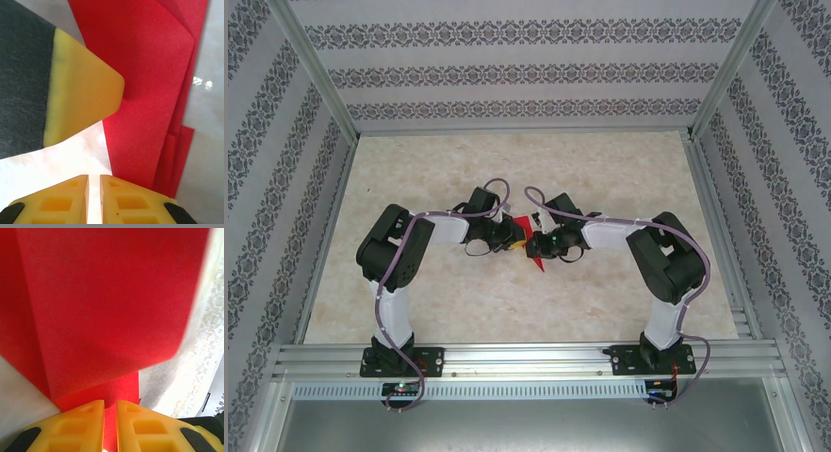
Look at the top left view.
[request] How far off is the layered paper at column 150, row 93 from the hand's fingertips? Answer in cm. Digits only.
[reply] 5.2
